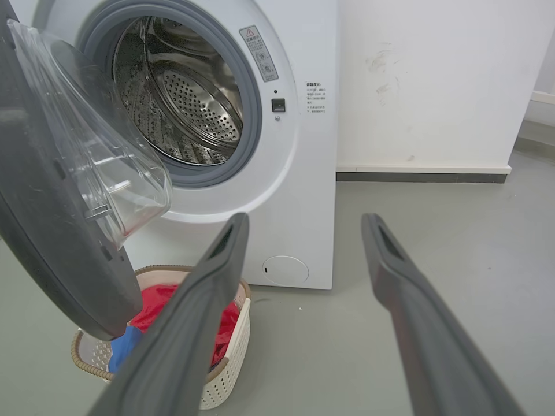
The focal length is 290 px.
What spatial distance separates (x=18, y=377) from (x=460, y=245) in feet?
3.83

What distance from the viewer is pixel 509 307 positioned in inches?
25.24

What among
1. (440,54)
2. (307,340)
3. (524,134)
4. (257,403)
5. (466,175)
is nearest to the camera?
(257,403)

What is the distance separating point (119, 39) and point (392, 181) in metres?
1.00

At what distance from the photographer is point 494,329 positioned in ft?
1.98

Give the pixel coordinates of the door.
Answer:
(7, 191)

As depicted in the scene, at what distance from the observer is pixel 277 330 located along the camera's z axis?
664mm

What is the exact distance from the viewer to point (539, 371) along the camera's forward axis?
1.692ft

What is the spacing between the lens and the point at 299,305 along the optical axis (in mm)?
712

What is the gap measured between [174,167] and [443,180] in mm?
1010

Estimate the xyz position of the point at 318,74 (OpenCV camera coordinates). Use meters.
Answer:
(0.061, -0.201, 0.418)

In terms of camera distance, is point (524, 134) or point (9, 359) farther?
point (524, 134)

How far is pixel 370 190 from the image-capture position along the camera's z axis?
111.3 cm

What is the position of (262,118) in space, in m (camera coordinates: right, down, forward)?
(-0.025, -0.157, 0.497)

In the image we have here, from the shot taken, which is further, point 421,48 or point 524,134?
point 524,134

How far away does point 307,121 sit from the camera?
0.46m

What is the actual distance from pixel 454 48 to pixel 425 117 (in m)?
0.23

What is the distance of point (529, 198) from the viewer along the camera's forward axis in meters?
0.98
